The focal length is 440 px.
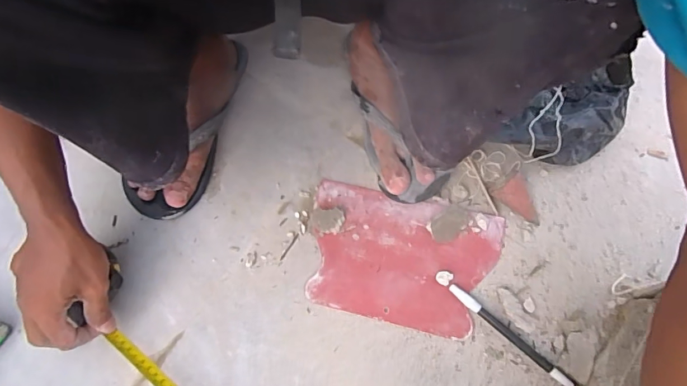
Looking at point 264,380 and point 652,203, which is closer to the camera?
point 264,380

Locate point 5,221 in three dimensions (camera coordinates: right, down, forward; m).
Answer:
(-0.406, 0.035, 0.531)

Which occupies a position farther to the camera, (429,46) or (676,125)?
(429,46)

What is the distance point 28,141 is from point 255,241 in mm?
237

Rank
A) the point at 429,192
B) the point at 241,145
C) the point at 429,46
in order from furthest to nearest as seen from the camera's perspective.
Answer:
the point at 241,145 > the point at 429,192 > the point at 429,46

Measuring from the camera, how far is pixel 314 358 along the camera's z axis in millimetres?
461

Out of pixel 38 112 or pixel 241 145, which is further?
pixel 241 145

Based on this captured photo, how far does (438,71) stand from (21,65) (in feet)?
0.92

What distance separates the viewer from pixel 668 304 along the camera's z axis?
0.21 metres

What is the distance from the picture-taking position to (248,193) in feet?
1.75

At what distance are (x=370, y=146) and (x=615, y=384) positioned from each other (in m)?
0.33

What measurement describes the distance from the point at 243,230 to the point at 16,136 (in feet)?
0.77

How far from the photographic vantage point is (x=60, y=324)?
412 mm

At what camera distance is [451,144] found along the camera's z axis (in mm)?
376

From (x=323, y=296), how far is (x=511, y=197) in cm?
23.6

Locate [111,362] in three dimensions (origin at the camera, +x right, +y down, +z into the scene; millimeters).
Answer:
(-243, 177, 462)

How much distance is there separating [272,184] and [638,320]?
40.4 cm

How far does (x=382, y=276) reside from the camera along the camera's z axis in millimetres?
486

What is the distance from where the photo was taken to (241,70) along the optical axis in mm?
595

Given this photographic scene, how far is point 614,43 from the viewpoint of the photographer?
0.23m

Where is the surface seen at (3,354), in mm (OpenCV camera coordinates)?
(-364, 173, 472)

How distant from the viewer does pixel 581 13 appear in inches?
8.21

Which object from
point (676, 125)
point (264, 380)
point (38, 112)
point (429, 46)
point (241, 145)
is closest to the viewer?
point (676, 125)
